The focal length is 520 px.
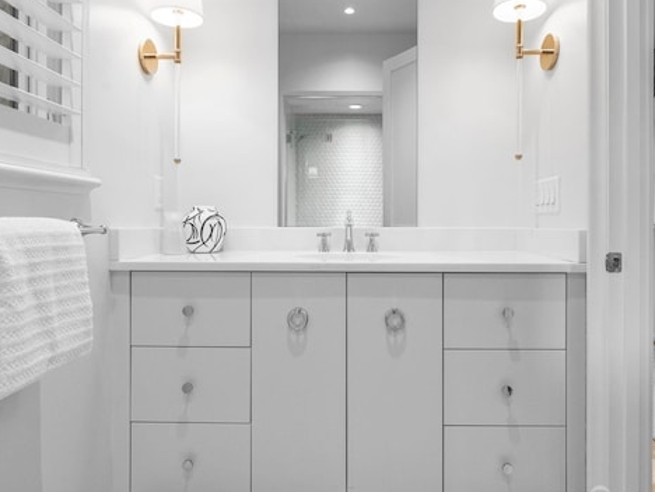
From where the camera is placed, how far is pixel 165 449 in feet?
5.08

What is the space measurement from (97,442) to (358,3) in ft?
5.78

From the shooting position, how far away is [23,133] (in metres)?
1.17

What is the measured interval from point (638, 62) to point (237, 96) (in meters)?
1.39

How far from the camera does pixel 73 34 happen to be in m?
1.36

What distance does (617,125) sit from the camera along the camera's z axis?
127 cm

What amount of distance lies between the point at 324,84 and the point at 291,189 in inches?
17.1

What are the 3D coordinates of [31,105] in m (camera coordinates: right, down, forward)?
(-0.65, -0.31, 1.17)

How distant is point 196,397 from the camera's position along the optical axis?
1.54m

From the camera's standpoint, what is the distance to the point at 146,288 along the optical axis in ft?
5.08

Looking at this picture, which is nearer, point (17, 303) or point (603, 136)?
point (17, 303)

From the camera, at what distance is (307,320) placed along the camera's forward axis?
151 cm

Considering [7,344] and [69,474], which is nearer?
[7,344]

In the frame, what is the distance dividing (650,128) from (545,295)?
0.52 meters

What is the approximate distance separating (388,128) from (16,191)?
52.0 inches

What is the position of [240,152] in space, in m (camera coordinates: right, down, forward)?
(-0.35, -0.37, 2.08)

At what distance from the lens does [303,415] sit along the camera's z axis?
152 centimetres

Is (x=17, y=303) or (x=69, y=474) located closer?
(x=17, y=303)

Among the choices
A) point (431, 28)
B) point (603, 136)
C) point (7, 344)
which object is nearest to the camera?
point (7, 344)

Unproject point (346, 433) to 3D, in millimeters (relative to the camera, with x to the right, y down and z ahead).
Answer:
(56, 536, 1517)

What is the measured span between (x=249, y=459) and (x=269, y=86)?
1349 millimetres

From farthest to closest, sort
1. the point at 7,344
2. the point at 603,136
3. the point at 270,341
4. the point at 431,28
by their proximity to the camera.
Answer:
the point at 431,28 → the point at 270,341 → the point at 603,136 → the point at 7,344

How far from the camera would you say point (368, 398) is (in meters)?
1.51
